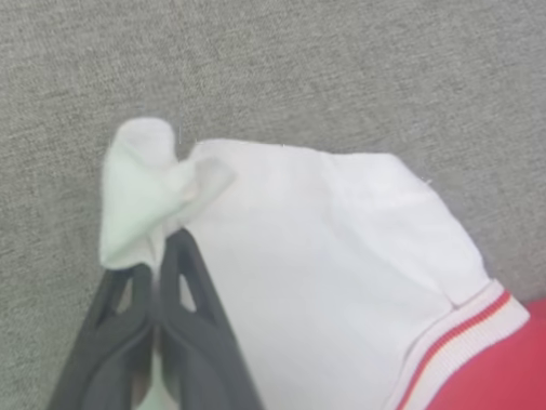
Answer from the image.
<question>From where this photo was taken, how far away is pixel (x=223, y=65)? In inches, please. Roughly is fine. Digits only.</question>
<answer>8</answer>
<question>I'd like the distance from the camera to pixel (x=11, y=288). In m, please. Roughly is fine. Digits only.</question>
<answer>0.15</answer>
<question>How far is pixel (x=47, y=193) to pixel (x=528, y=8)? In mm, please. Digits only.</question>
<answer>210</answer>
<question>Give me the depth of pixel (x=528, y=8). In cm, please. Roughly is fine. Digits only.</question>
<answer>24</answer>
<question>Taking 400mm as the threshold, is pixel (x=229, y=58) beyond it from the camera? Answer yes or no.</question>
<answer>no</answer>
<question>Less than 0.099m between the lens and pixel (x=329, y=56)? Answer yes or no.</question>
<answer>no</answer>
